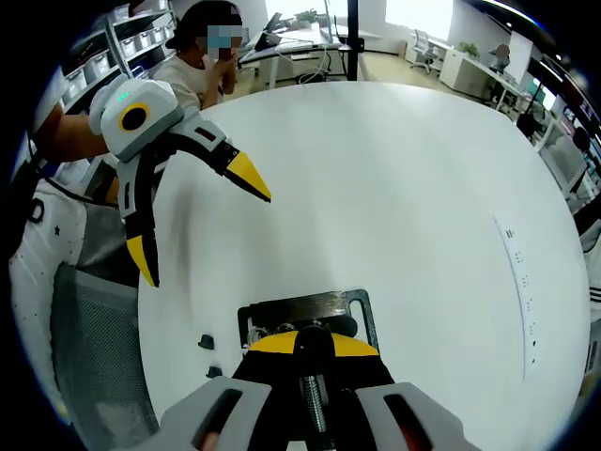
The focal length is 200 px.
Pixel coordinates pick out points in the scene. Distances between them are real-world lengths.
The Euclidean distance from the point at 239,331 to the point at 400,167 measures 308 millimeters.
The Euclidean distance from the point at 428,210 to the point at 213,259 measures 288 millimeters.
The Euclidean distance from the point at 149,314 to the point at 401,232 measures 359 millimeters.
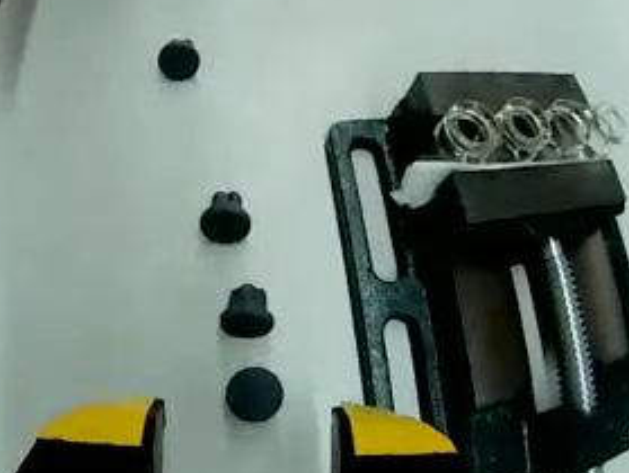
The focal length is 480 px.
The Euclidean distance from the point at 269,215 to the point at 429,82 measures 79 millimeters.
The Euclidean distance from the point at 25,413 to the point at 506,336 measures 175 millimeters.
The Euclidean distance from the point at 503,338 to the point at 391,327 measures 43 millimeters.
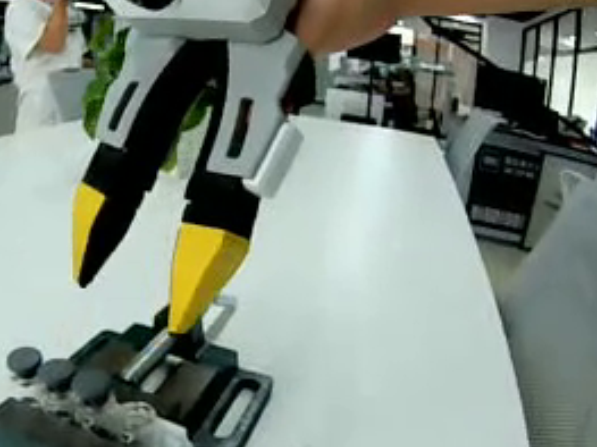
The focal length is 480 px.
The Euclidean distance from the point at 162,429 to the point at 495,250 measures 2953 millimeters.
The Euclidean distance from the point at 125,98 to the point at 266,180 measures 84 millimeters.
The Euclidean distance from the point at 425,384 to the point at 441,389 measures 13 millimeters.
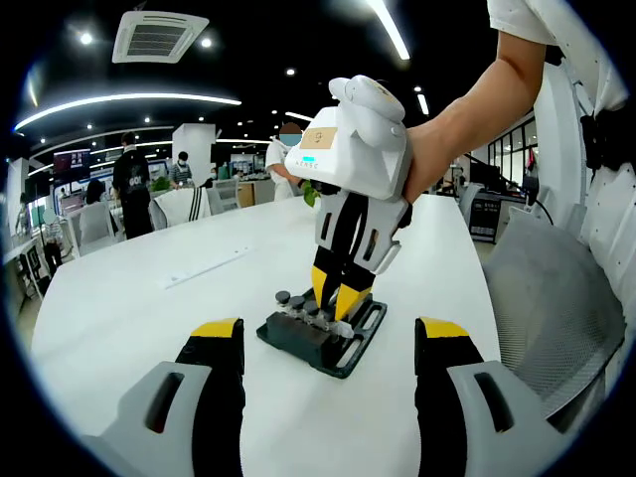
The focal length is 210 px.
The Euclidean distance from the point at 238,102 to the point at 328,408 measures 5034 millimeters.
The Euclidean distance from the point at 204,106 to the point at 224,198 measures 2991 millimeters.
The Euclidean distance from the point at 165,270 to the point at 349,398 measures 509 millimeters.
